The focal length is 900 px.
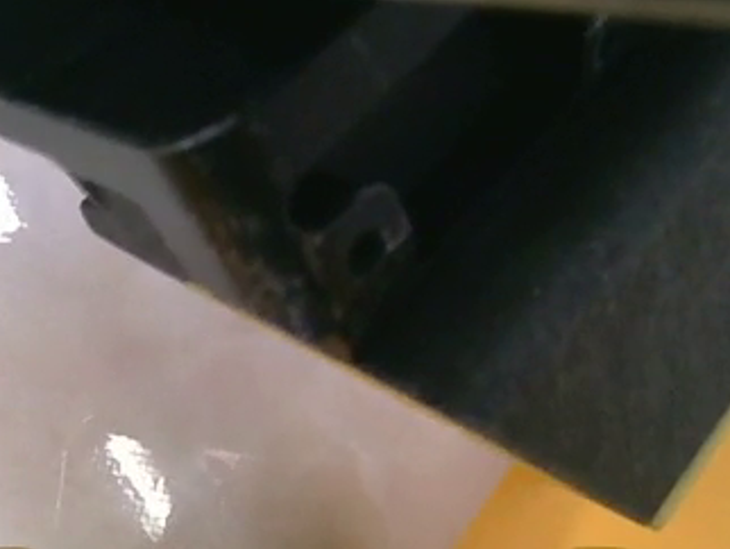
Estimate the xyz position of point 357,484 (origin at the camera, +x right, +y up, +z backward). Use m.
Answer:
(-0.002, -0.036, -0.155)

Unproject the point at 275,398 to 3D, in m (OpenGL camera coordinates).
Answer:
(-0.016, -0.022, -0.157)

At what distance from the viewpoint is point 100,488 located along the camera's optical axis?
0.146m

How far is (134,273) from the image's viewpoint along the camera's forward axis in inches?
6.26

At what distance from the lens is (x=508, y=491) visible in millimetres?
160

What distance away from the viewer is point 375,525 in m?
0.154

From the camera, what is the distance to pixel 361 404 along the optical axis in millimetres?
160

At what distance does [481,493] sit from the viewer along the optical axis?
0.159 metres

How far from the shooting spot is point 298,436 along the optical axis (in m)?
0.156

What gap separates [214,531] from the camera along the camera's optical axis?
0.486 feet

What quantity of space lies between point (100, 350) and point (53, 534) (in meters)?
0.031

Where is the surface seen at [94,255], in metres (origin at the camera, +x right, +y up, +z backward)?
(-0.049, 0.004, -0.158)

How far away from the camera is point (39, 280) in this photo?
15.5 cm

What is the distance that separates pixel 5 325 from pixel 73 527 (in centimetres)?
3.7
